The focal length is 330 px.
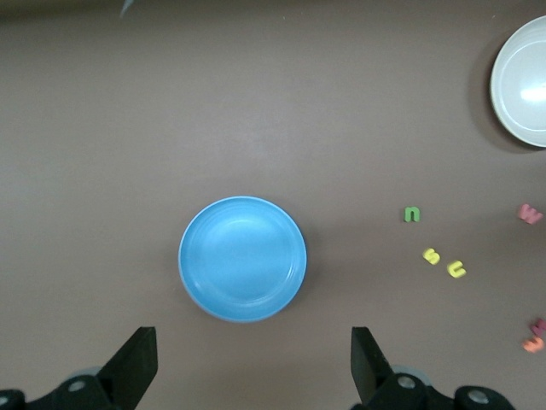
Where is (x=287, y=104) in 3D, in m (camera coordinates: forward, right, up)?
(0.517, 0.018, 0.163)

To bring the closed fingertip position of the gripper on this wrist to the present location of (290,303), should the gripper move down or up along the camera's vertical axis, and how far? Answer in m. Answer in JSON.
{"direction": "down", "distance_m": 0.095}

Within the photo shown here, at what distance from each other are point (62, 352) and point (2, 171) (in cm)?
30.9

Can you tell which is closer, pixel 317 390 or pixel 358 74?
pixel 358 74

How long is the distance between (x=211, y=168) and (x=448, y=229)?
15.72 inches

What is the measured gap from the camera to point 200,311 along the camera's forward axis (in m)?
0.545

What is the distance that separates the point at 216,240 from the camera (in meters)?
0.528

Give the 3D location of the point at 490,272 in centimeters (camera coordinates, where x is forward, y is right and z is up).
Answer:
(55.1, 36.1, -10.8)

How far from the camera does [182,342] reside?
54.9 centimetres

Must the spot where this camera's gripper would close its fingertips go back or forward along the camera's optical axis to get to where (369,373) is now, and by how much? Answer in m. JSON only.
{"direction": "back", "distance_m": 0.046}

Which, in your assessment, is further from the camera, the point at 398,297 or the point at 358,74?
the point at 398,297

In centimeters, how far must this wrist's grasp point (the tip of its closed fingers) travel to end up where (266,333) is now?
41.4

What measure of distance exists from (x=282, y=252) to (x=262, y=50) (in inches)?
12.45

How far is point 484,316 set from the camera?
1.832 ft

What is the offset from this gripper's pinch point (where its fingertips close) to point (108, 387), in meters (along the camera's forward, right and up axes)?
(-0.053, -0.046, 0.002)

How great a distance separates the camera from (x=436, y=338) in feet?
1.838

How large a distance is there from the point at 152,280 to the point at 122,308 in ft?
0.229

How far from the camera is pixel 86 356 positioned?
54.7 cm

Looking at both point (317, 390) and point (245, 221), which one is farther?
point (317, 390)

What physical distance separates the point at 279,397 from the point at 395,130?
0.486 meters

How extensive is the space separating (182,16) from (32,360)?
1.986ft

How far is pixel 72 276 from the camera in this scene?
1.753ft

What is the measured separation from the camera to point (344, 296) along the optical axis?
549 mm

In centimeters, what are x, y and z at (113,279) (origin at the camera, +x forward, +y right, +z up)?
(53.6, -26.5, -11.6)

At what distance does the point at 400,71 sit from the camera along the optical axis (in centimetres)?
51.7
